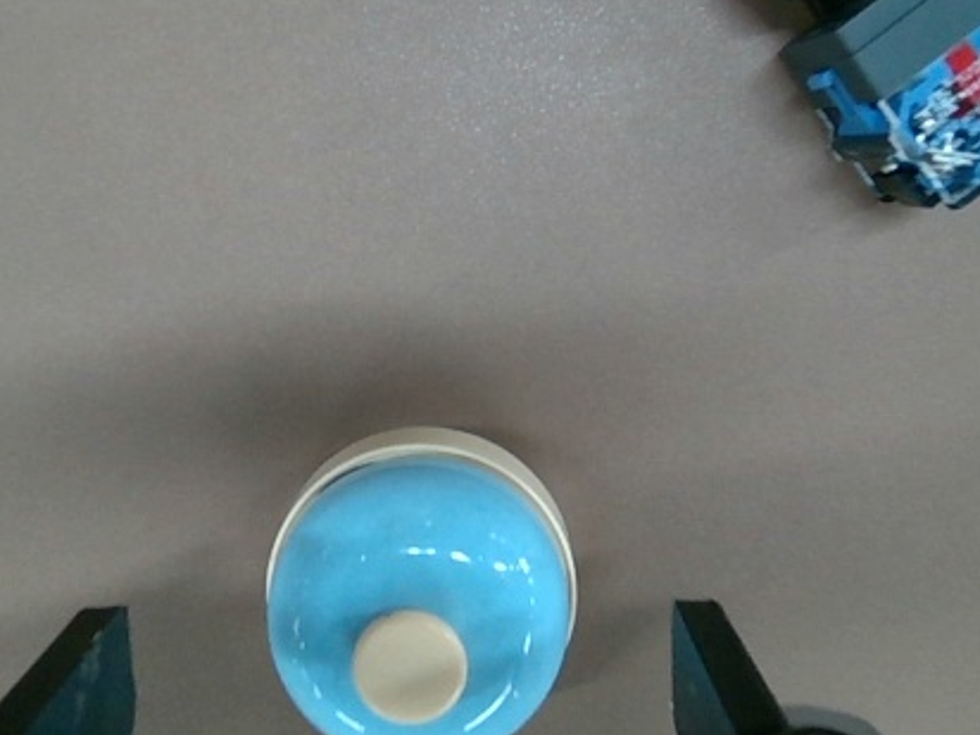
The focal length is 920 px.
> Work out how far left or right the smooth blue domed bell at (x=422, y=624) is from the claw. [m]
0.004 to the right
